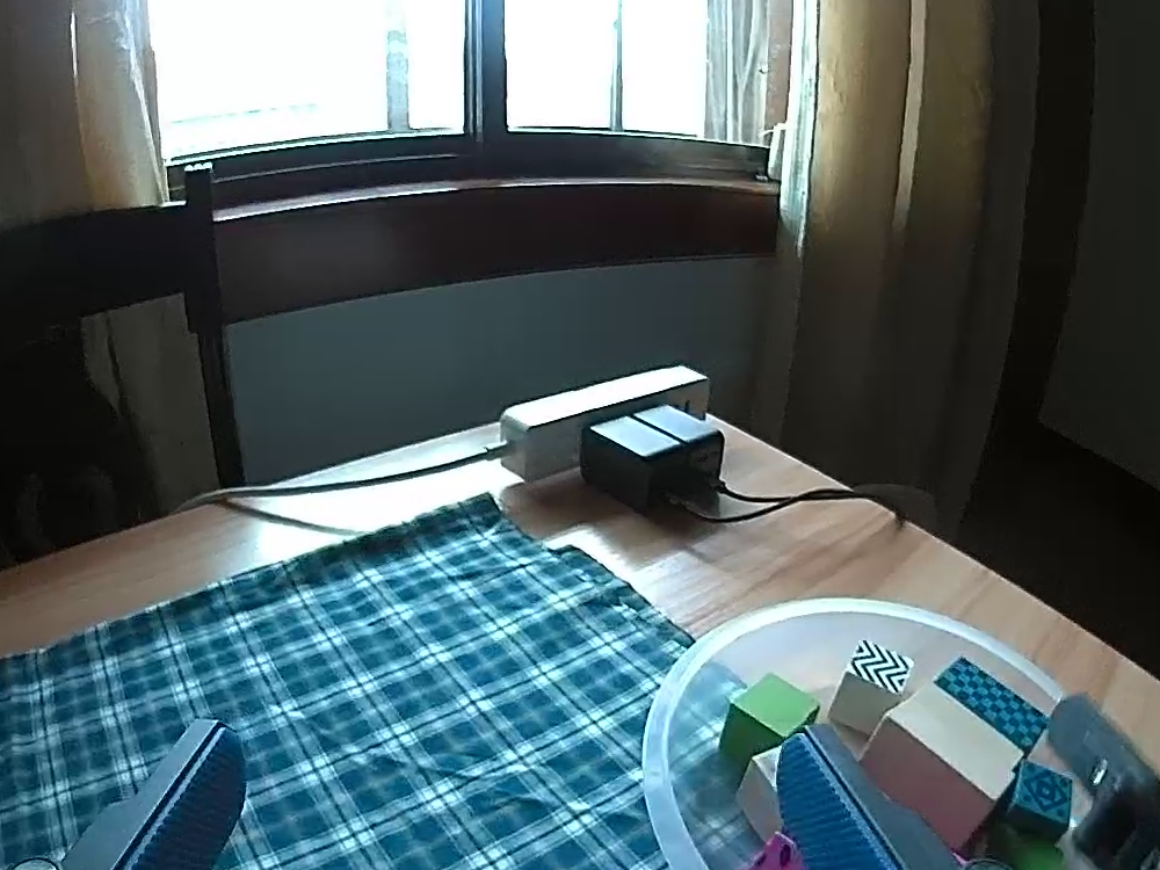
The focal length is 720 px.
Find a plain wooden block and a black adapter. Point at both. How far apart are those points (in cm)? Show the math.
Plain wooden block: at (934, 758), depth ≈ 23.0 cm
Black adapter: at (657, 455), depth ≈ 45.0 cm
Difference in the image plane ≈ 15.2 cm
Depth difference = 45.0 − 23.0 = 22.0 cm
Distance = √(difference in the image plane² + depth difference²) = √(15.2² + 22.0²) = 26.7 cm
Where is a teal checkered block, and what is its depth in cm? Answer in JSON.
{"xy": [992, 701], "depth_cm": 26.5}
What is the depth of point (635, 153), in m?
0.934
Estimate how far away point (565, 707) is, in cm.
31.7
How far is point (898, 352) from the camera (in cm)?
108.5
